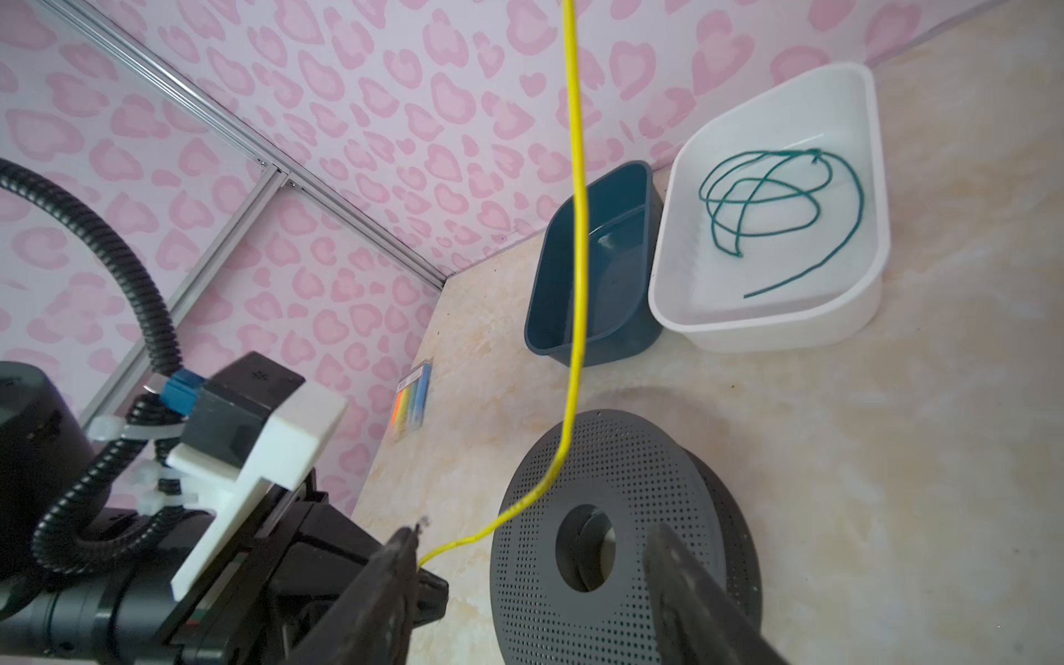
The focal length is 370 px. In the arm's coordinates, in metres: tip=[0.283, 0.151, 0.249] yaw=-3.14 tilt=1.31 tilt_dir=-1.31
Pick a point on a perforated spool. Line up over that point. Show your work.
Perforated spool: pixel (629, 472)
Spot straight below the gripper: (800, 629)
Error right in the image ≈ -0.057 m
Error up in the image ≈ 0.088 m
Image right, in the arm's axes = (cos(yaw), sin(yaw)) = (cos(-3.14), sin(-3.14)) = (-1.000, -0.002)
Image up, in the arm's axes = (-sin(yaw), cos(yaw)) = (0.002, -1.000)
Move = error right × image right + error up × image up = -0.057 × (-1.000, -0.002) + 0.088 × (0.002, -1.000) = (0.057, -0.088) m
New position = tip + move = (0.283, 0.151) + (0.057, -0.088) = (0.340, 0.063) m
Distance to move = √(0.057² + (-0.088)²) = 0.105 m
Lined up before the move (within 0.02 m)? 0.105 ≥ 0.02, so no
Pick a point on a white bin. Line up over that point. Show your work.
White bin: pixel (818, 112)
Spot straight below the gripper: (800, 629)
Error right in the image ≈ 0.185 m
Error up in the image ≈ 0.349 m
Image right, in the arm's axes = (cos(yaw), sin(yaw)) = (cos(-3.14), sin(-3.14)) = (-1.000, -0.002)
Image up, in the arm's axes = (-sin(yaw), cos(yaw)) = (0.002, -1.000)
Move = error right × image right + error up × image up = 0.185 × (-1.000, -0.002) + 0.349 × (0.002, -1.000) = (-0.184, -0.349) m
New position = tip + move = (0.283, 0.151) + (-0.184, -0.349) = (0.099, -0.198) m
Distance to move = √((-0.184)² + (-0.349)²) = 0.395 m
Lined up before the move (within 0.02 m)? 0.395 ≥ 0.02, so no
